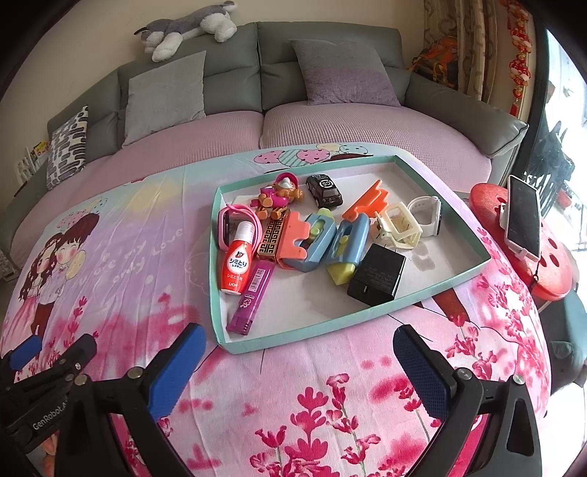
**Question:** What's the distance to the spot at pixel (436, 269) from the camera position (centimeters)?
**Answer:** 21.5 centimeters

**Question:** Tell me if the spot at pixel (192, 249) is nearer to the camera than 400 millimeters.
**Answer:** yes

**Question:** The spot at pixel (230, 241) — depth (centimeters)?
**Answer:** 25.0 centimeters

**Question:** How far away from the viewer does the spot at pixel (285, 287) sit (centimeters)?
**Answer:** 22.0 centimeters

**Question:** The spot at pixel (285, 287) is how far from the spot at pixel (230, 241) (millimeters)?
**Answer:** 86 millimeters

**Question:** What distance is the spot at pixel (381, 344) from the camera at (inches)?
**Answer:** 6.9 inches

